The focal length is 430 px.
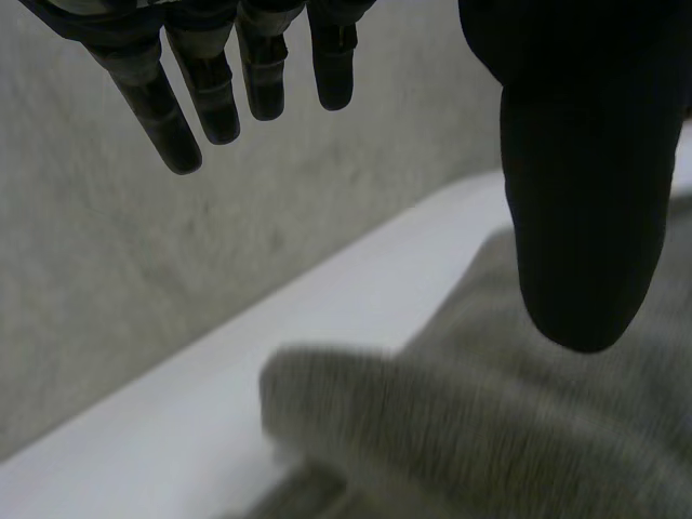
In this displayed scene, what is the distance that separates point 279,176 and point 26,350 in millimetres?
417

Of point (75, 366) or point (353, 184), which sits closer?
point (75, 366)

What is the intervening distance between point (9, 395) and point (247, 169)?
0.422 meters

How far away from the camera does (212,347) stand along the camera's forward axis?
567 millimetres

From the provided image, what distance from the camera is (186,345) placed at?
0.602m

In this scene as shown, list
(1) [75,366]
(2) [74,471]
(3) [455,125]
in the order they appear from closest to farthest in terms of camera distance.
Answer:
(2) [74,471] → (1) [75,366] → (3) [455,125]

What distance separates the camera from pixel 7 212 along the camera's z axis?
0.493 metres

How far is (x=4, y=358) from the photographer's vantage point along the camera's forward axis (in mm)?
485

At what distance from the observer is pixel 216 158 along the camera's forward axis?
2.103 feet

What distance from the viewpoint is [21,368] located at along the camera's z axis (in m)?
0.493

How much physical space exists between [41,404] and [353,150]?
608 millimetres

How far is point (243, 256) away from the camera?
0.659m

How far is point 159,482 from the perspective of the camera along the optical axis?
34.4 cm

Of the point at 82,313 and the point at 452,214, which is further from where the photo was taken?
the point at 452,214

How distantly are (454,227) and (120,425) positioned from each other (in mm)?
521

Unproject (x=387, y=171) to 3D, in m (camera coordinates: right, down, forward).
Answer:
(0.080, -0.182, 0.841)

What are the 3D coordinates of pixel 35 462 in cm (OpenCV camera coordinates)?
(-33.6, 21.5, 45.4)

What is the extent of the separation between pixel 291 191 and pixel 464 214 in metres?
0.292

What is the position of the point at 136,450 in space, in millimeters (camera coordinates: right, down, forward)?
(-200, 179, 401)

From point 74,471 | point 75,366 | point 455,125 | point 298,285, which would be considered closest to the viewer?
point 74,471

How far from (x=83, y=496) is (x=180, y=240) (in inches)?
13.20

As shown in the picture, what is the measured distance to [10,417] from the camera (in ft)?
1.594
